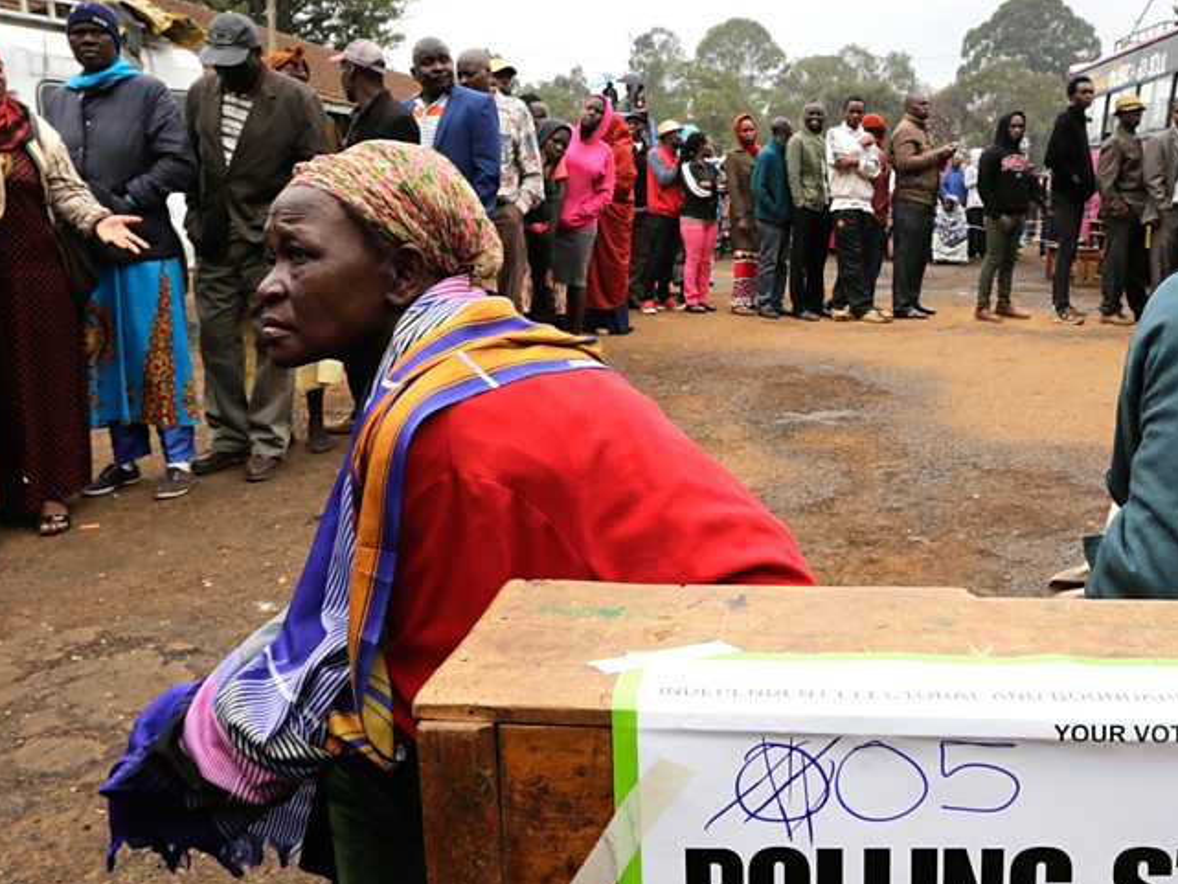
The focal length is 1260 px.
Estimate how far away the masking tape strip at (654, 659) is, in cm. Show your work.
Edges: (594, 669), (730, 644)
Real size ≈ 12.8 cm
Size in the image = √((730 - 594)² + (669 - 644)²) = 138 px
Distance from the camera = focal length · real size / size in the image = 1260 · 12.8 / 138 = 116.9 cm
